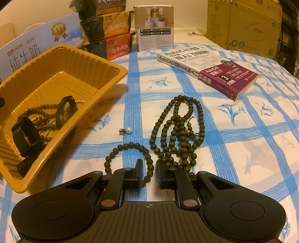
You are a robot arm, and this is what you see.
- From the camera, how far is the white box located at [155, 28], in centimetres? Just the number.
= 39.8
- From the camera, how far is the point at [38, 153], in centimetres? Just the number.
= 15.0
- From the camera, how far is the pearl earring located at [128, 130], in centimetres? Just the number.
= 20.1
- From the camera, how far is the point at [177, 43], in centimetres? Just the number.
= 54.5
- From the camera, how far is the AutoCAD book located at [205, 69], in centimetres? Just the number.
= 30.1
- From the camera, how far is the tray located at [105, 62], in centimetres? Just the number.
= 24.7
